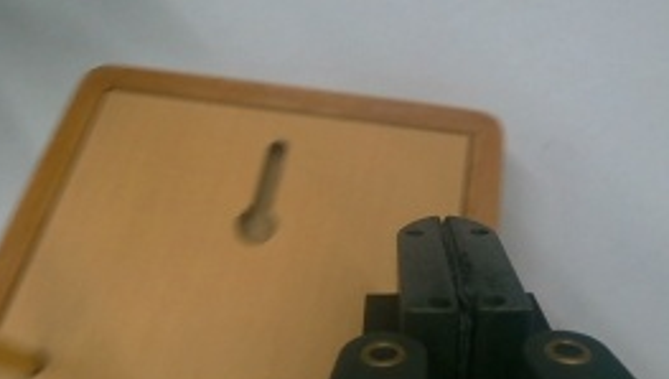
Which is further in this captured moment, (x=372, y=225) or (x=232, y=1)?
(x=232, y=1)

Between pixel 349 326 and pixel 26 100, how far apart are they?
0.445ft

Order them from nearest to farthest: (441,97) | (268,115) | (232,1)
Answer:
(268,115), (441,97), (232,1)

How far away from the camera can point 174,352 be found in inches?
4.92

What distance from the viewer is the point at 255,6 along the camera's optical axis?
20.1cm

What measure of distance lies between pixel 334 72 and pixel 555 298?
3.92 inches

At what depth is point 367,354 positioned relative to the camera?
0.226 feet

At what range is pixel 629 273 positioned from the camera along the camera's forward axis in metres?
0.144

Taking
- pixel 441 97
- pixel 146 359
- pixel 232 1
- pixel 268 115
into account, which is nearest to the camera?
pixel 146 359

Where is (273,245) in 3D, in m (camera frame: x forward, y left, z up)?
(0.135, 0.014, -0.014)

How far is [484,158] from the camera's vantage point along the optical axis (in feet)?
0.463

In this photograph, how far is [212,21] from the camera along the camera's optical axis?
199 millimetres

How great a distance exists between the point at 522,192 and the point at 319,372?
81 millimetres

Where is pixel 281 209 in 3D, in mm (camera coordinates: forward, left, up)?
(139, 13, -5)

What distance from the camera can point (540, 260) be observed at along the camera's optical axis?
14.8 centimetres

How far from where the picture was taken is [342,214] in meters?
0.137

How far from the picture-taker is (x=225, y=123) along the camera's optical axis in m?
0.154

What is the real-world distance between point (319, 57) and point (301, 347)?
10.3cm

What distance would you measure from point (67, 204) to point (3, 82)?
0.246 feet

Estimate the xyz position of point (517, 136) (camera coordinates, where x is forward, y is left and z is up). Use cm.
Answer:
(16.7, -5.7, 1.7)

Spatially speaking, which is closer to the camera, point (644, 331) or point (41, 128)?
point (644, 331)

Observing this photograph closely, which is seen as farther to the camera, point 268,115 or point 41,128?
point 41,128

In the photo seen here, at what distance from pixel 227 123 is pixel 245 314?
0.054m
